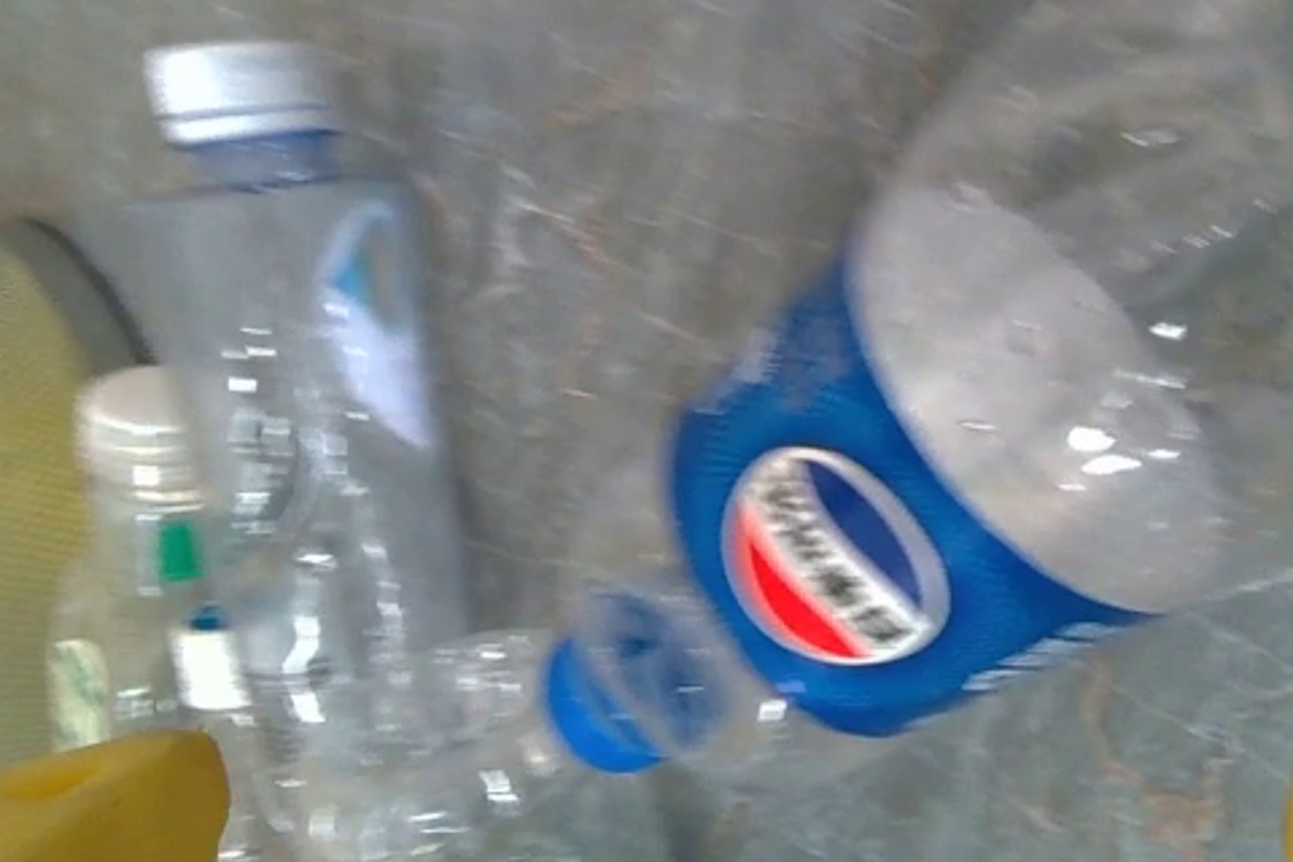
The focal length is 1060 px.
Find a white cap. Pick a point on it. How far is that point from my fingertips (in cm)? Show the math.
Where the fingertips would meet: pixel (761, 786), depth ≈ 9.3 cm
White cap: pixel (211, 90), depth ≈ 19.5 cm
Forward = object depth − fingertip depth = 19.5 − 9.3 = 10.2 cm
Right of the fingertips ≈ -10.2 cm
Down from the fingertips ≈ -9.1 cm
Total distance = √(forward² + right² + down²) = √(10.2² + (-10.2)² + (-9.1)²) = 17.1 cm
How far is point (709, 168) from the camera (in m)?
0.184
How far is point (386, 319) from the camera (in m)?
0.234
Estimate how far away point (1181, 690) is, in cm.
15.4
